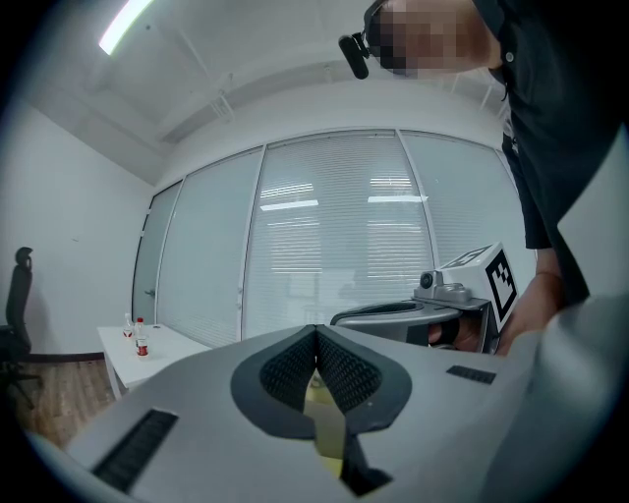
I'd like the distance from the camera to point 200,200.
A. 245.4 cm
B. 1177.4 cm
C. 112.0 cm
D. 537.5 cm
C

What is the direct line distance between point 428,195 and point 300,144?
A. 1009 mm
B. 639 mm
A

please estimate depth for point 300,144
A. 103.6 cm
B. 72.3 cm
A

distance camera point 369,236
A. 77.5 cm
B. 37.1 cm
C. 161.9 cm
A

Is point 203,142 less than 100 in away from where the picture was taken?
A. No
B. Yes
B

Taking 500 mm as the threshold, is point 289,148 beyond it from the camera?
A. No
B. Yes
B

